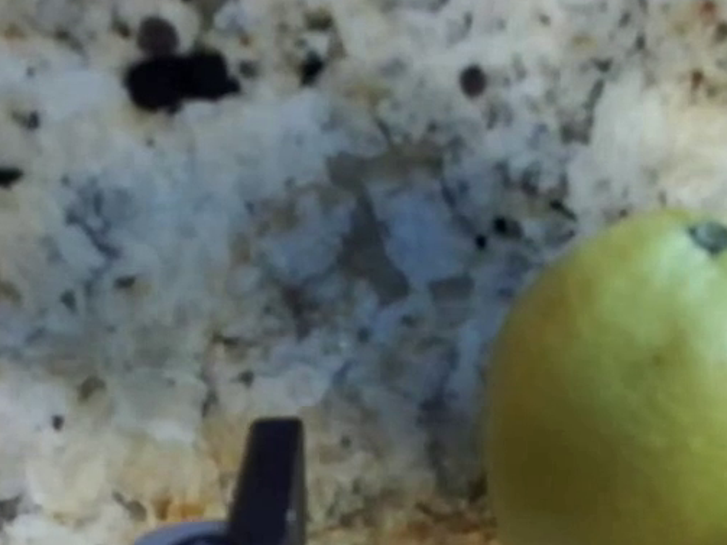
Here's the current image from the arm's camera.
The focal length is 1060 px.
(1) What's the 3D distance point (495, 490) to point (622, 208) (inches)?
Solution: 2.1
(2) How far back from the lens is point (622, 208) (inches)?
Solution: 6.7
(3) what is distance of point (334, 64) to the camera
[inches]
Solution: 6.6
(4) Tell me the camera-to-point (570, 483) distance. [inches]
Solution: 5.0
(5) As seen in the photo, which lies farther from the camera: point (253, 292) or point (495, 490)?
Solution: point (253, 292)
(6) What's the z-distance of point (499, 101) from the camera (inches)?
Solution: 6.6
